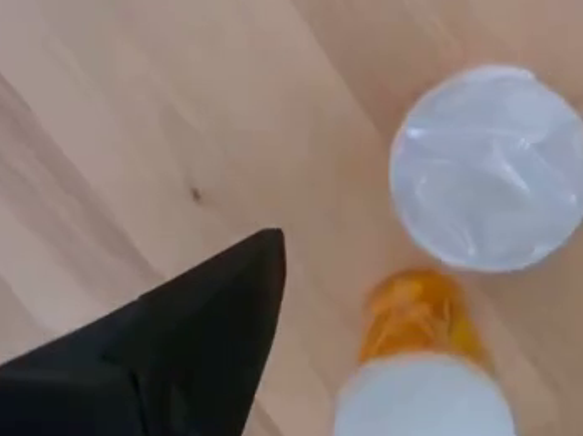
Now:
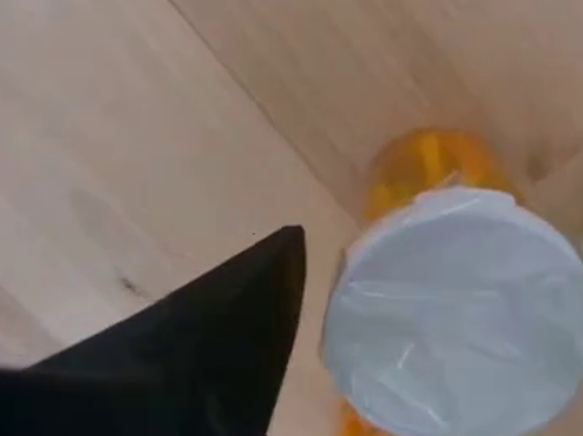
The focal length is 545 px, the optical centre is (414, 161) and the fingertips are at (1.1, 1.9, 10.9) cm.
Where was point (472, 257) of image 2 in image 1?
[503, 107]
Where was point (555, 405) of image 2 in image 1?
[555, 236]
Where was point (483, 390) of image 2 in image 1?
[502, 217]
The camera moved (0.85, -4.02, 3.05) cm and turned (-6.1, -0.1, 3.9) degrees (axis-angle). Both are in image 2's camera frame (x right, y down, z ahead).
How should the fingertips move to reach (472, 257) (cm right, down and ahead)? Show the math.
Match in image 1: (503, 107)
Lens distortion: small
Without the rotation = (503, 107) rotated by (6.1, 0.1, -3.9) degrees = (500, 41)
Parallax in y = 41 − 257 = -216 px
Pixels from centre = 41 − 161 = -120 px
Depth = (focal length × move down − pixels from centre × move ahead) ÷ parallax = (545 × (-4.02) − (-120) × 3.05) ÷ (-216) = (-2190.9 − (-366)) ÷ (-216) = -1824.9 ÷ (-216) = 8.4 cm
Right of the camera = (x − centre x) × depth ÷ focal length = (472 − 414) × 8.4 ÷ 545 = 0.9 cm
Down from the camera = (y − centre y) × depth ÷ focal length = (257 − 161) × 8.4 ÷ 545 = 1.5 cm
From the fingertips = (right, down, depth) − fingertips = (0.9, 1.5, 8.4) − (1.1, 1.9, 10.9) = (-0.2, -0.4, -2.5) cm
Between the fingers? maybe
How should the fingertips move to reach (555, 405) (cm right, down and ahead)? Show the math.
Match in image 1: (555, 236)
Lens distortion: small
Without the rotation = (555, 236) rotated by (6.1, 0.1, -3.9) degrees = (558, 168)
Parallax in y = 168 − 405 = -237 px
Pixels from centre = 168 − 161 = 7 px
Depth = (focal length × move down − pixels from centre × move ahead) ÷ parallax = (545 × (-4.02) − 7 × 3.05) ÷ (-237) = (-2190.9 − 21.35) ÷ (-237) = -2212.25 ÷ (-237) = 9.3 cm
Right of the camera = (x − centre x) × depth ÷ focal length = (555 − 414) × 9.3 ÷ 545 = 2.4 cm
Down from the camera = (y − centre y) × depth ÷ focal length = (405 − 161) × 9.3 ÷ 545 = 4.2 cm
From the fingertips = (right, down, depth) − fingertips = (2.4, 4.2, 9.3) − (1.1, 1.9, 10.9) = (1.3, 2.3, -1.6) cm
Between the fingers? maybe
